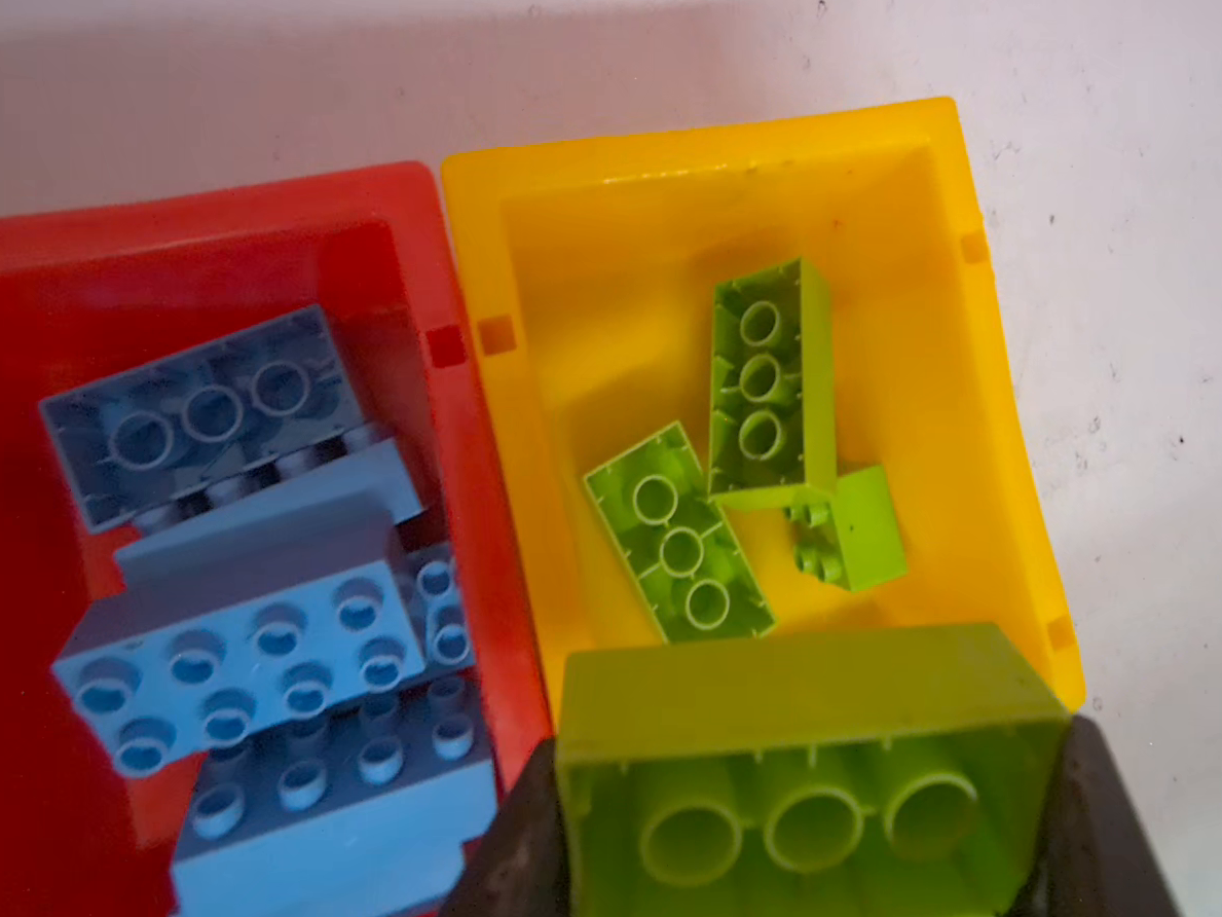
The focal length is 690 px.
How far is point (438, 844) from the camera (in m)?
0.161
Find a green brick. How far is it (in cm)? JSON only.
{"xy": [801, 790], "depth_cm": 8.5}
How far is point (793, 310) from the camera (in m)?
0.201
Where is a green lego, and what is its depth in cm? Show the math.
Pixel: (677, 545)
Endpoints: (629, 572), (727, 523)
Apparent span = sqrt((727 - 629)^2 + (572 - 523)^2) = 110 px
Real span: about 3.1 cm
Distance from the camera = focal length * real span / apparent span = 690 * 3.1 / 110 = 19.4 cm
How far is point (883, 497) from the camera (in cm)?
20.3
